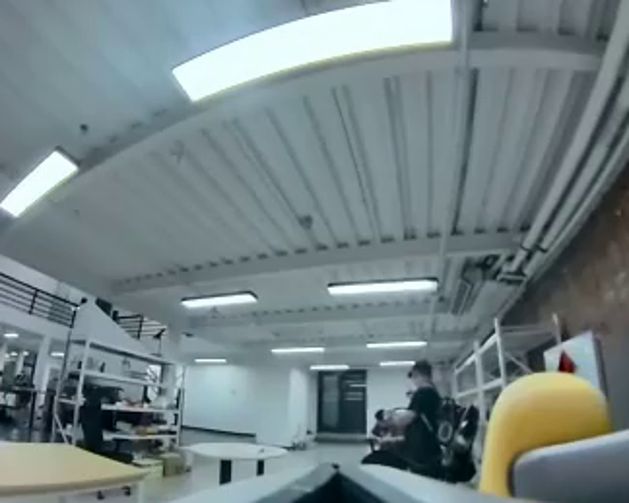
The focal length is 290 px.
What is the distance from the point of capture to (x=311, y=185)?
2200mm

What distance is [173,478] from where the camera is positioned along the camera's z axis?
2.777 m

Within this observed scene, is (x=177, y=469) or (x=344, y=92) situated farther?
(x=177, y=469)

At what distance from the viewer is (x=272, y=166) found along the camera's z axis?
203.4 centimetres

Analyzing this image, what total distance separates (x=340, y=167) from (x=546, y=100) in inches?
52.32

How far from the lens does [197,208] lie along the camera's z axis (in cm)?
243.2

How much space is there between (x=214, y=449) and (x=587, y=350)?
2.752m

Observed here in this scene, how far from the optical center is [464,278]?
2.930 meters

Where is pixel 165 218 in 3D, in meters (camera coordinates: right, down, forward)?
(-1.334, -0.339, 2.540)

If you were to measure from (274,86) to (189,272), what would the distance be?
2.644 metres

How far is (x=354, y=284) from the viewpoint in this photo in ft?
9.453

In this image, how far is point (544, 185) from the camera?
6.320ft

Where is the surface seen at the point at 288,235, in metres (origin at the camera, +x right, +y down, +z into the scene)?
(-0.246, -0.151, 2.790)

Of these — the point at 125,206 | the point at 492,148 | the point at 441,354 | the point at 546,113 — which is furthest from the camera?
the point at 441,354

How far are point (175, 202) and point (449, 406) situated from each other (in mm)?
2694

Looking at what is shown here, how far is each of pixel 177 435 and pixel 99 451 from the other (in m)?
1.480

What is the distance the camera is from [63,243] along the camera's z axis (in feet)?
9.231

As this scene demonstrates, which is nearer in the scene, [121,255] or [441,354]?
[121,255]

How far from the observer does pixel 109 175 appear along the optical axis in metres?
2.023

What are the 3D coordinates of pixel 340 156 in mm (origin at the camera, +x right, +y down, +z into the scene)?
(169, -630, 1946)

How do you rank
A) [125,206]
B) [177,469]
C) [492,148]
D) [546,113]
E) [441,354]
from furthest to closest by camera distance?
[441,354] > [177,469] > [125,206] > [492,148] > [546,113]

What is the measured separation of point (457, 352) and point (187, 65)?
5202 mm

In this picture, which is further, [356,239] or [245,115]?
[356,239]
